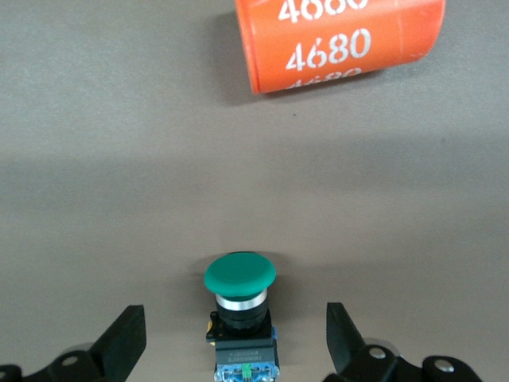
Q1. If the photo is rotated 90 degrees clockwise, which ends up farther right: the orange cylinder at [299, 43] or the green button at [241, 274]?
A1. The orange cylinder.

Q2. If you scatter-plot the objects' pixel coordinates on matplotlib's default y-up axes without inverting them, which of the orange cylinder at [299, 43] or the green button at [241, 274] is plotted lower?
A2. The orange cylinder.

